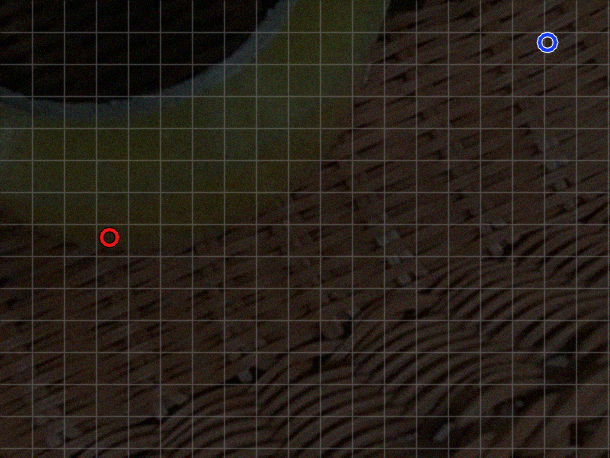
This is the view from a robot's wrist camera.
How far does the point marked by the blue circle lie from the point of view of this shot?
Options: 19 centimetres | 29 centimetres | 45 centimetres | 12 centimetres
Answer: 19 centimetres
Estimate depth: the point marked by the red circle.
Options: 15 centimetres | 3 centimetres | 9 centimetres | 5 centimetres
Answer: 15 centimetres
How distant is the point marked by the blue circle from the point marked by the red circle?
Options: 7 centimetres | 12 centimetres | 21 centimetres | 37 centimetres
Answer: 12 centimetres
